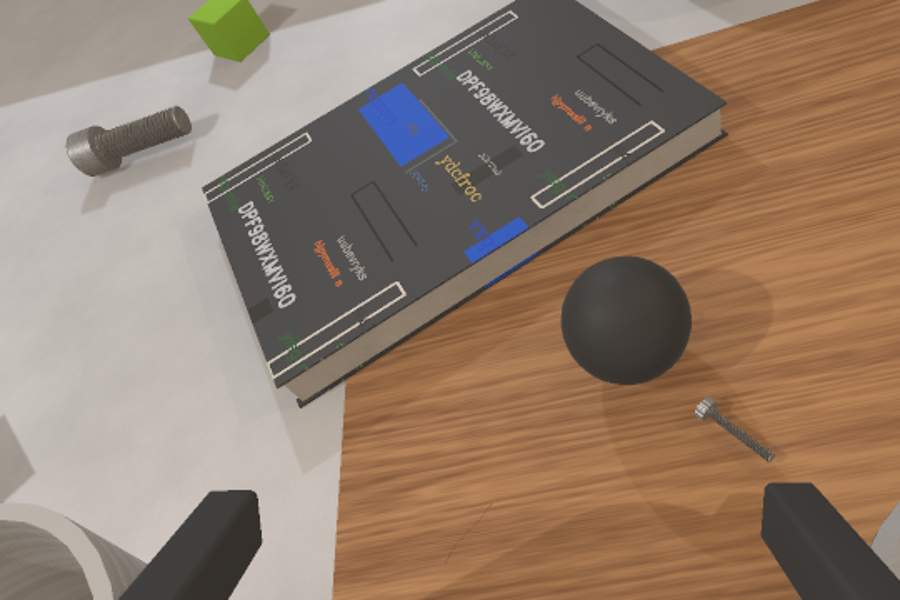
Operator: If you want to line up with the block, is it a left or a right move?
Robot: Left.
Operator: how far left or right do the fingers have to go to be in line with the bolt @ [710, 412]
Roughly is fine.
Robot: Right: 6 cm.
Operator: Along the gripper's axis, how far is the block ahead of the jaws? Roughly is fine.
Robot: 32 cm.
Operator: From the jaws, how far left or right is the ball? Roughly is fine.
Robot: Right: 3 cm.
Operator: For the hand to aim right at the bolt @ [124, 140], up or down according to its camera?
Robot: Up.
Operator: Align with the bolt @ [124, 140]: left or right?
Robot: Left.
